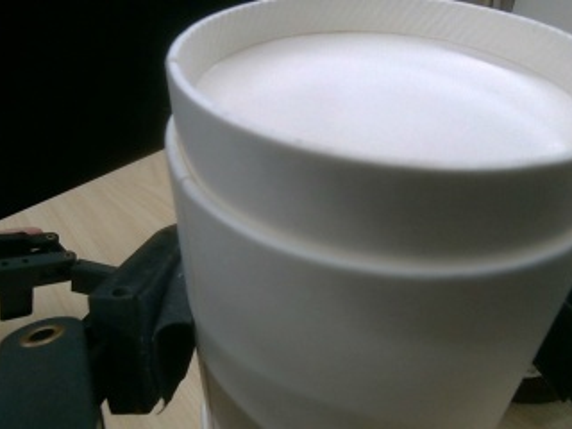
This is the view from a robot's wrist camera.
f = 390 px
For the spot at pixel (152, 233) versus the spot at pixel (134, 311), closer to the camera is the spot at pixel (134, 311).
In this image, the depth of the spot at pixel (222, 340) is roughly 0.063 m.
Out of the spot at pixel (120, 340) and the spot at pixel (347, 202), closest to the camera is the spot at pixel (347, 202).
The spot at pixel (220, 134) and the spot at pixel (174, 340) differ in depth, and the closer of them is the spot at pixel (220, 134).
